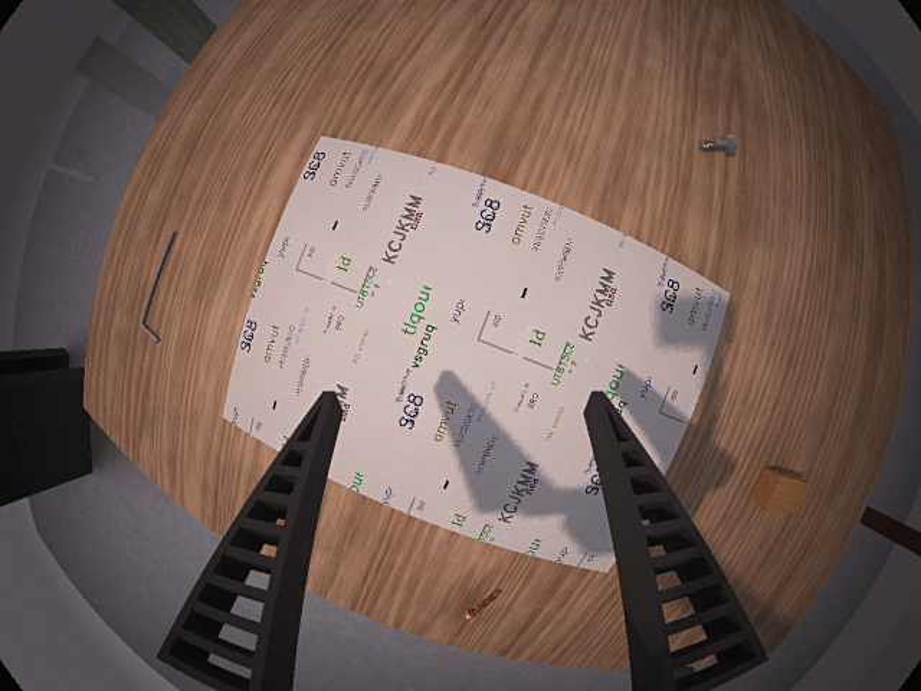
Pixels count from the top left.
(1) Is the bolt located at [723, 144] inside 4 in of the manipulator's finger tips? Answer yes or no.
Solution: No.
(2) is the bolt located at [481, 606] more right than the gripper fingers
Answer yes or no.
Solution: Yes.
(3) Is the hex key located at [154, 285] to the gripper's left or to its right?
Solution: left
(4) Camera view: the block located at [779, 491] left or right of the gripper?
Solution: right
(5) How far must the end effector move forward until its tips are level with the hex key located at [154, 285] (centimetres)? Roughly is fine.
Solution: 10
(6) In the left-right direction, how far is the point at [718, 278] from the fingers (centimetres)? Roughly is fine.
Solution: 17 to the right
